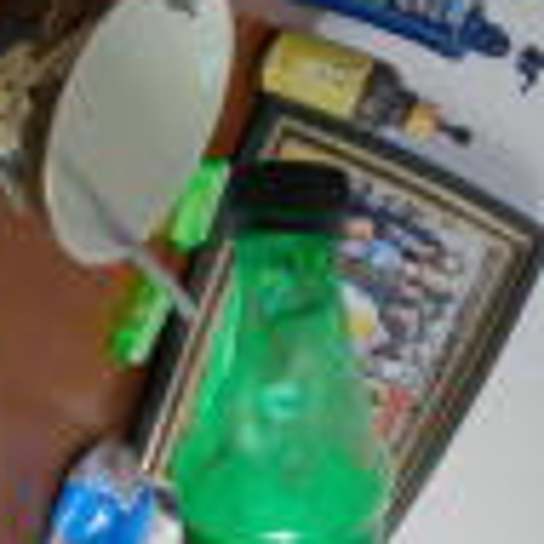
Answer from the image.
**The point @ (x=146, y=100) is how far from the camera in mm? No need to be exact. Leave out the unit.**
178

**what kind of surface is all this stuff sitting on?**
a brown tabletop

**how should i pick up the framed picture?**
gently, by the frame edges

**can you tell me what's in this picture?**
a green bottle with a black cap is in front of a framed group photo, with a pale bowl, a dark bottle with a yellow label, and some green and blue items around it.

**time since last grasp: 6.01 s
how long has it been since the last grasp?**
it's been 6.01 s since the last grasp.

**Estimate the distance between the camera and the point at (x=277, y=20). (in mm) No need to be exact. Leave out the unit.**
447

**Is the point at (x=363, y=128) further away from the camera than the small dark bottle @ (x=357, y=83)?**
yes

